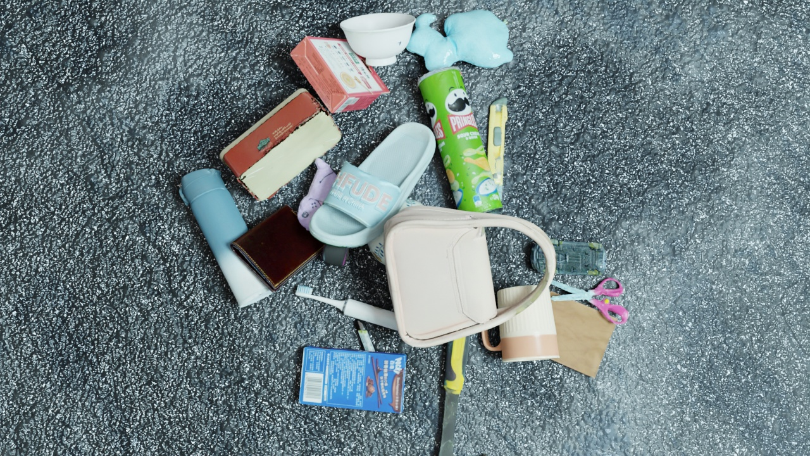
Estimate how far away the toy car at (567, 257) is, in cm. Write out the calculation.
Edge pixels: (530, 254), (605, 260)
True span across the view ≈ 11.8 cm
Span in the image = √((605 − 530)² + (260 − 254)²) = 75 px
Focal length ≈ 580 px
Depth = focal length × true span / span in the image = 580 × 11.8 / 75 = 91.3 cm
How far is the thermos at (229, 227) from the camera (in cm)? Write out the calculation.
Edge pixels: (194, 170), (259, 300)
True span across the view ≈ 22.2 cm
Span in the image = √((259 − 194)² + (300 − 170)²) = 145 px
Depth = focal length × true span / span in the image = 580 × 22.2 / 145 = 88.8 cm
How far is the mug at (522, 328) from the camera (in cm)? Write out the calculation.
Edge pixels: (481, 332), (556, 332)
True span across the view ≈ 11.3 cm
Span in the image = 556 − 481 = 75 px
Depth = focal length × true span / span in the image = 580 × 11.3 / 75 = 87.4 cm
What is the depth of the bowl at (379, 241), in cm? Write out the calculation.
Edge pixels: (411, 198), (374, 257)
True span across the view ≈ 10.8 cm
Span in the image = √((411 − 374)² + (257 − 198)²) = 70 px
Depth = focal length × true span / span in the image = 580 × 10.8 / 70 = 89.5 cm
